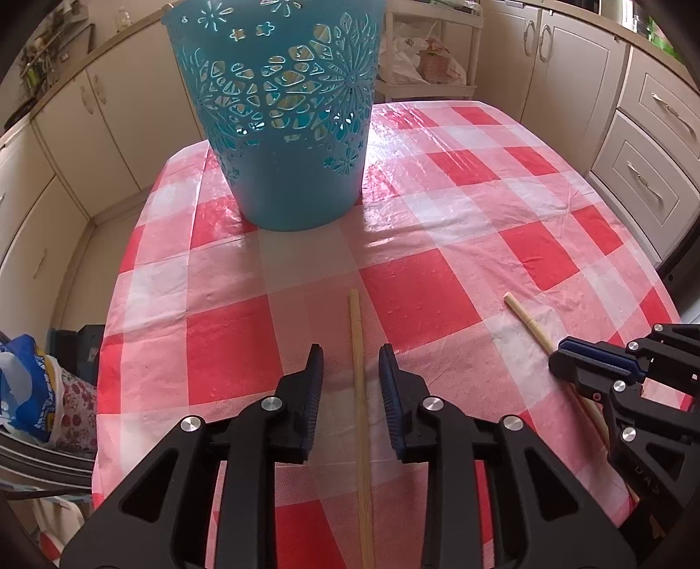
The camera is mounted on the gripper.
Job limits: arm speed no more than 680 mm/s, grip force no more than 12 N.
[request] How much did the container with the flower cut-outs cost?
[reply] The photo can't show its price.
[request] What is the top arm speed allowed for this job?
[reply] 680 mm/s
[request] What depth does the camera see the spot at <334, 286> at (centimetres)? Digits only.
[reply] 15.4
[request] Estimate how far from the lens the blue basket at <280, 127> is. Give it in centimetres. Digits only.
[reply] 11.1
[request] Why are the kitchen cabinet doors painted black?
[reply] They aren't black; they're a pale off-white.
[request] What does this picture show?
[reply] Black gripper jaws sit on either side of a thin wooden stick on a red and white checked tablecloth, with another stick and a teal cut-out basket nearby in a kitchen.
